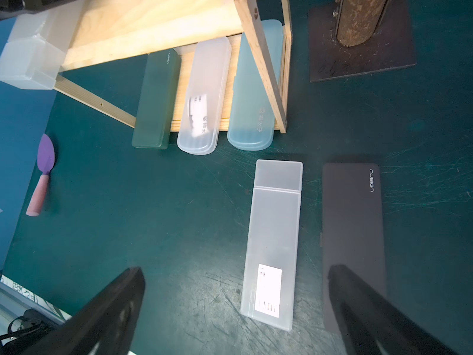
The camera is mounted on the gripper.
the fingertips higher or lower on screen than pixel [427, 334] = higher
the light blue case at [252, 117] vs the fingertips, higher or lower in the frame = higher
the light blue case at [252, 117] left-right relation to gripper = right
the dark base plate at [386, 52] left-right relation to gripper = right
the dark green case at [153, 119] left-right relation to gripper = left
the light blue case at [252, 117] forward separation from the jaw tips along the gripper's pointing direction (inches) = 10
